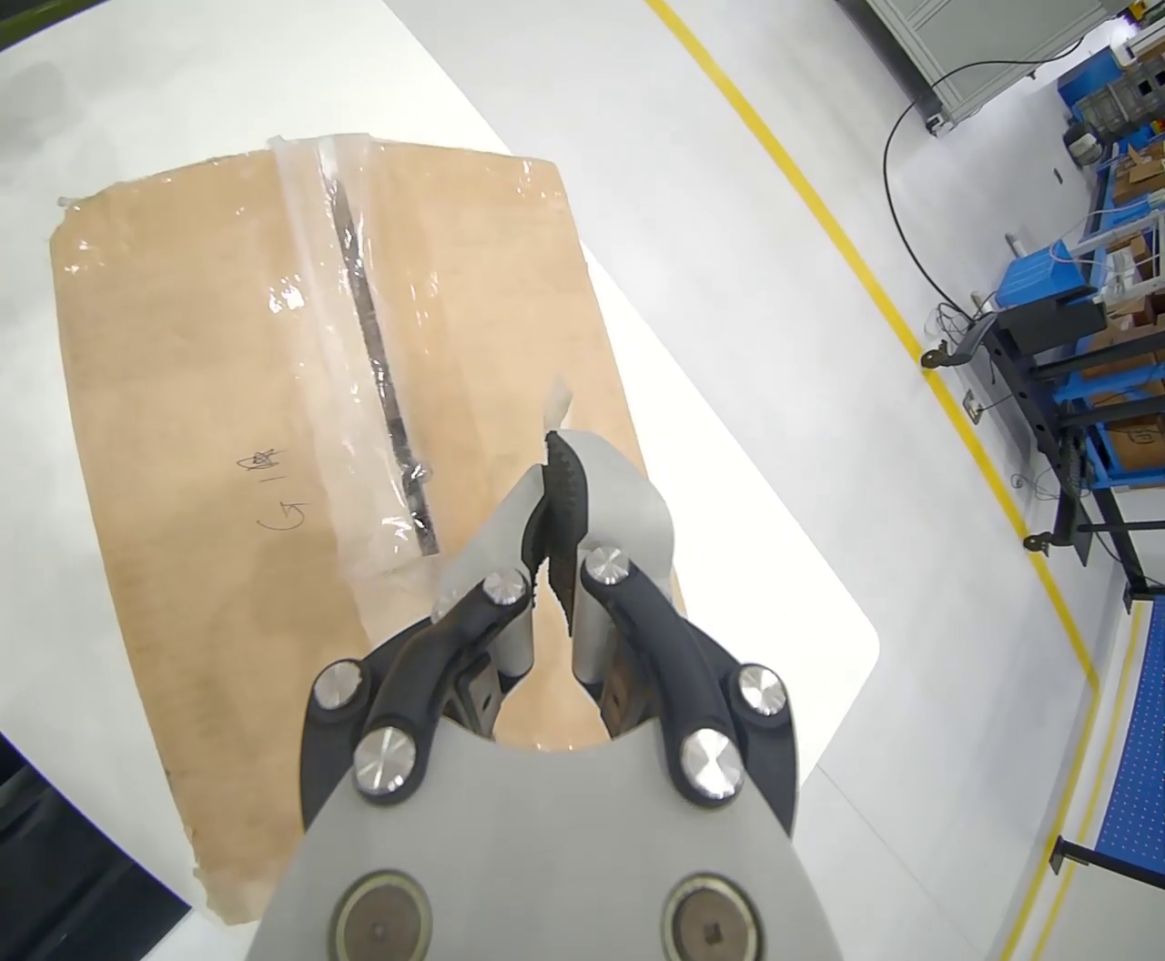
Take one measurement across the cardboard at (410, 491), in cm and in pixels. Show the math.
Real span ~ 23.6 cm
Edge pixels: (107, 572), (634, 433)
Span in the image = sqrt((634 - 107)**2 + (572 - 433)**2) = 545 px
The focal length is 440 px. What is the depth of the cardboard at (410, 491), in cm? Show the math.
Distance from the camera = focal length * real span / span in the image = 440 * 23.6 / 545 = 19.1 cm
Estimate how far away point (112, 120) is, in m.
0.305
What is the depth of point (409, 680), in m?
0.067
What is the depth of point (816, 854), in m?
1.164
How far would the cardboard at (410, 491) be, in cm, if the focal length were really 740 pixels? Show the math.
Distance from the camera = focal length * real span / span in the image = 740 * 23.6 / 545 = 32.0 cm
